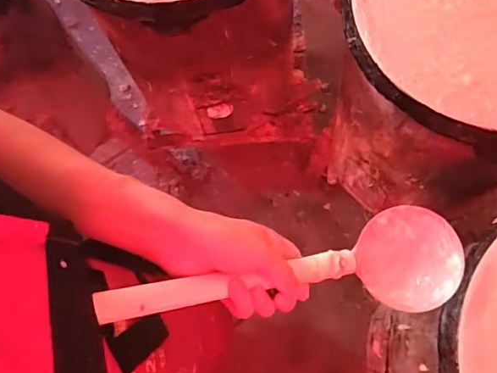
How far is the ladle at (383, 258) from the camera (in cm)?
39.3
